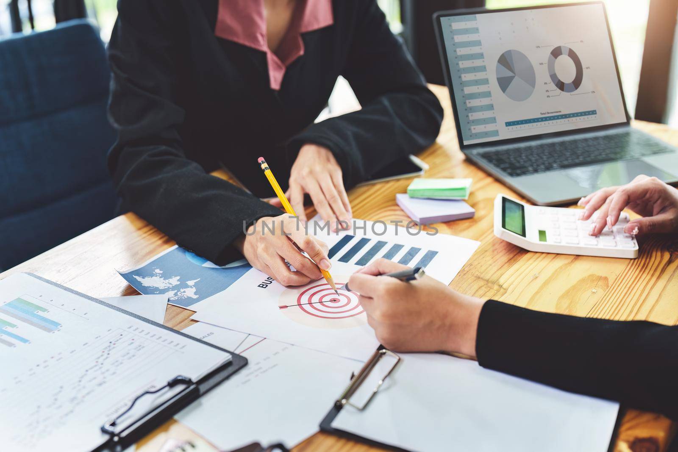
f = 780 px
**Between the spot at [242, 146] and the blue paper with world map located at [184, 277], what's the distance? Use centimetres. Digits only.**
37.1

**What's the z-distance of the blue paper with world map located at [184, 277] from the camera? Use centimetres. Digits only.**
86.4

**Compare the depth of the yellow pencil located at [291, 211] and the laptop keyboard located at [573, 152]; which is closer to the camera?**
yellow pencil

